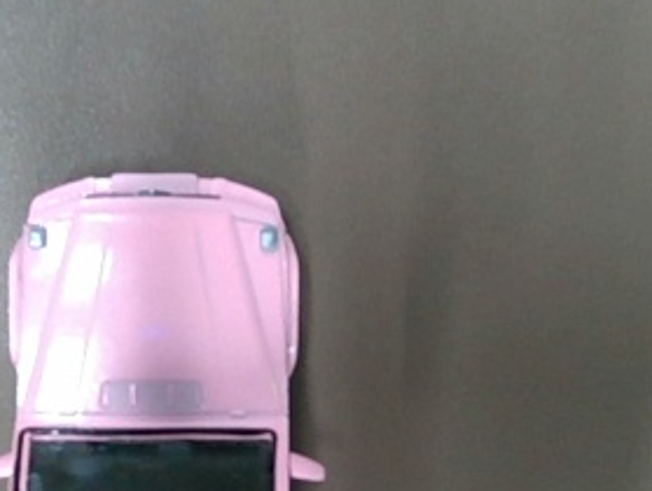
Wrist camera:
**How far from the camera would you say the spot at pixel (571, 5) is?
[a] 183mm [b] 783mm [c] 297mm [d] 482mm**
a

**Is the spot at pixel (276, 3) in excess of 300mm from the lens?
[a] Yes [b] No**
b

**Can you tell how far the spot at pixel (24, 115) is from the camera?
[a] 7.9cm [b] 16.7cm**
b

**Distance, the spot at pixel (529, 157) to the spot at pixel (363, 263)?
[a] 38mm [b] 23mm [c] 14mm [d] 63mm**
a

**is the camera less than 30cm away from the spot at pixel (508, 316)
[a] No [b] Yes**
b

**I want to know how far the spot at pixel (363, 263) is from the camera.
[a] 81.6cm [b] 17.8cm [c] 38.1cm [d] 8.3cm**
b

